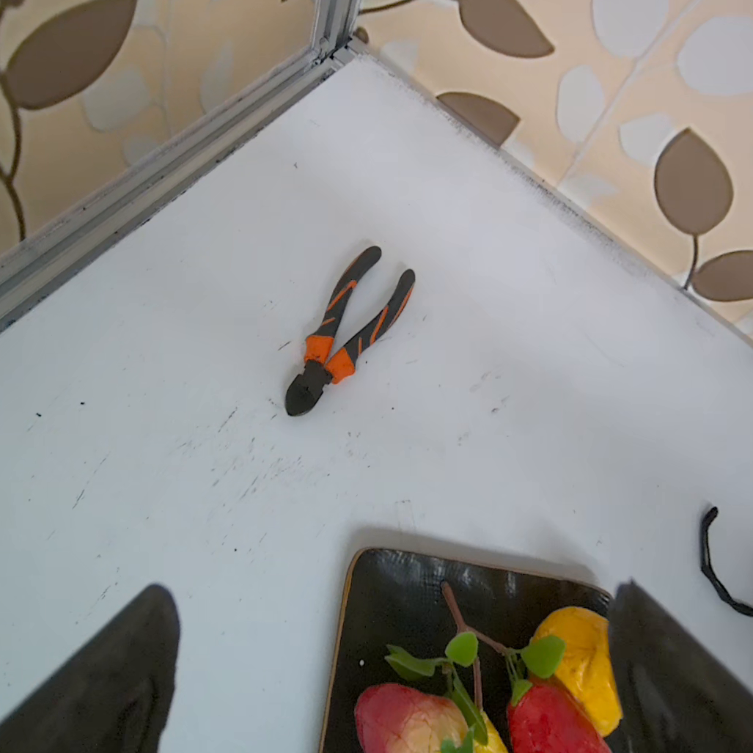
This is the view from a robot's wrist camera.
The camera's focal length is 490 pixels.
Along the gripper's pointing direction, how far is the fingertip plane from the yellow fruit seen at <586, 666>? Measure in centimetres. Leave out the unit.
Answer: 11.1
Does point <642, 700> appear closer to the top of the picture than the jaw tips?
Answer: no
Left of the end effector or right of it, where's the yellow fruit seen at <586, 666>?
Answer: right
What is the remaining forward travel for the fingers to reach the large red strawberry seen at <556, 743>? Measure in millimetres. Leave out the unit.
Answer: 77
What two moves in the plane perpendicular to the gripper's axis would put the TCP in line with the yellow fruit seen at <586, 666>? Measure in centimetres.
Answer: right by 11.2 and down by 20.1
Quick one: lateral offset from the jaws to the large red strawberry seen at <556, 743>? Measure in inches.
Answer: right by 3.4
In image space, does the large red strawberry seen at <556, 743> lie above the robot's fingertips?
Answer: no
